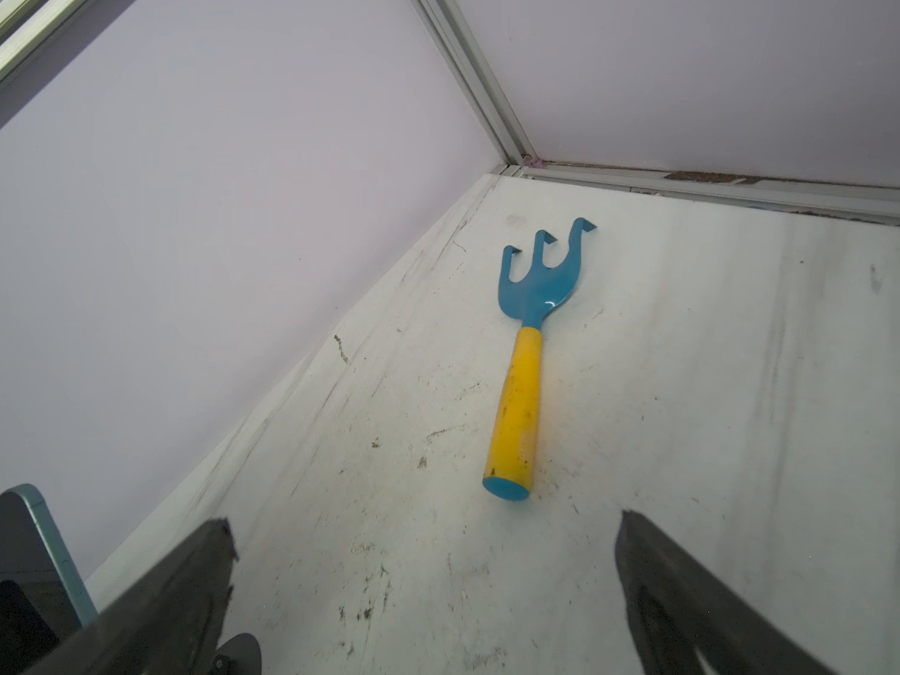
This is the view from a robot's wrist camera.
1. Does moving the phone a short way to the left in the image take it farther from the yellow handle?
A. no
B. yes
B
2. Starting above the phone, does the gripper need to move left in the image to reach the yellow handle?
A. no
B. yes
A
